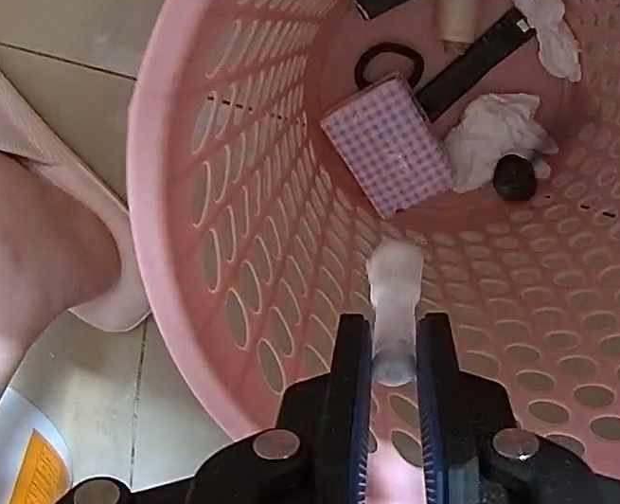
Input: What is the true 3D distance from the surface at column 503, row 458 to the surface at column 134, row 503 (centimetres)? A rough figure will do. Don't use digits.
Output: Five centimetres.
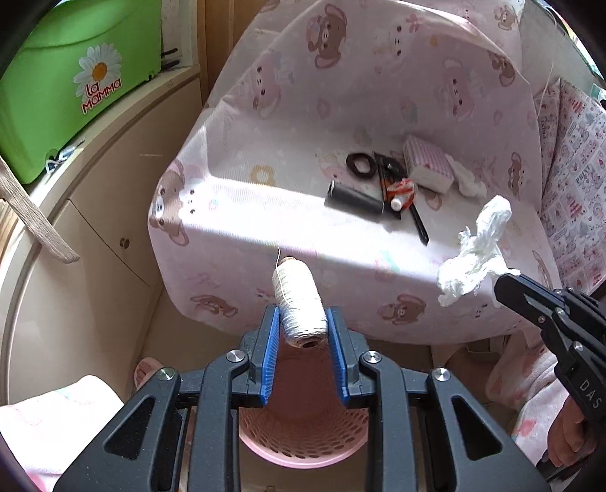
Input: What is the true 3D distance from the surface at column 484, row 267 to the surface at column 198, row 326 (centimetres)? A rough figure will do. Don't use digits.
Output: Fifty-nine centimetres.
